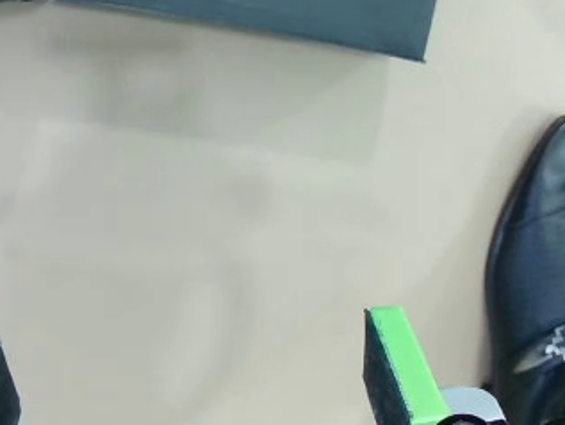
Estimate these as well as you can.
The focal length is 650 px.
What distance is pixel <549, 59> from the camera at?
45.1 cm
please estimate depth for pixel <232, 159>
40.4 cm
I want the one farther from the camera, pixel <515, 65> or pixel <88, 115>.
pixel <515, 65>
